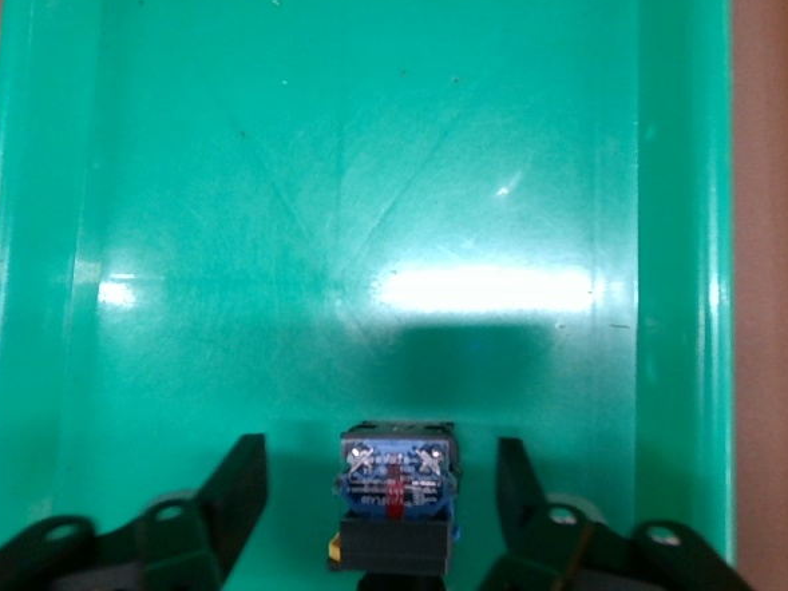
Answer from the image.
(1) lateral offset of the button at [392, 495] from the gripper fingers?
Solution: 0.3 centimeters to the right
